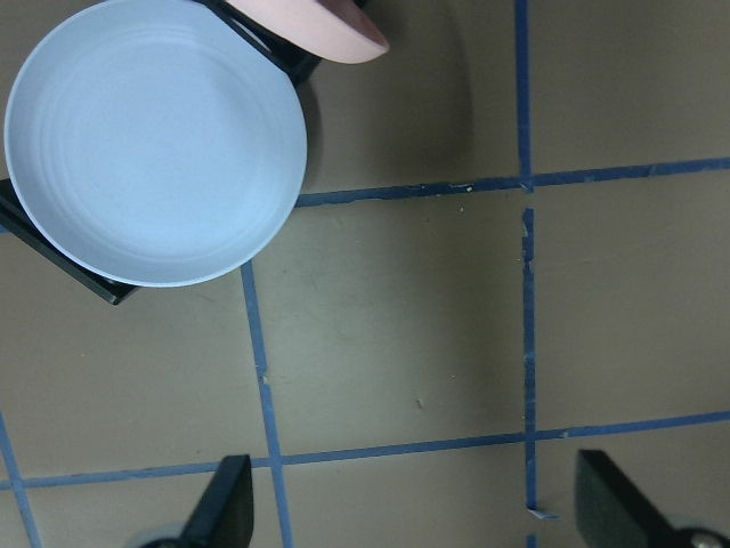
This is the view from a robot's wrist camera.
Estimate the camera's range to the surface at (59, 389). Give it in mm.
468
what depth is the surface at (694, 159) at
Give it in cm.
43.8
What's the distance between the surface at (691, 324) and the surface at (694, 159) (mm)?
148
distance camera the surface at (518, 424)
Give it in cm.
49.7
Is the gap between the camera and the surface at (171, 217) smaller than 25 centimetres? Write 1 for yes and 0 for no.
0
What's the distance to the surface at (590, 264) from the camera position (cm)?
45.9
